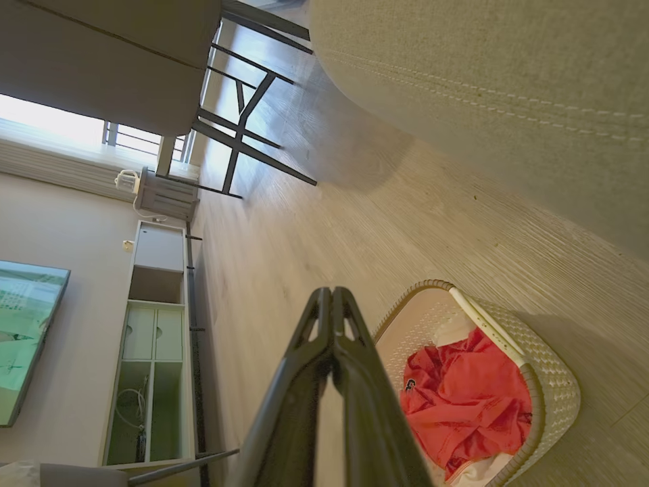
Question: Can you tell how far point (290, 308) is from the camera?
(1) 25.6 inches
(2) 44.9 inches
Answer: (2)

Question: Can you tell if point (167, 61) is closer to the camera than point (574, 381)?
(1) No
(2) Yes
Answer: (1)

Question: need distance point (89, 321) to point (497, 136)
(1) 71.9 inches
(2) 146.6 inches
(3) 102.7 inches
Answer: (3)

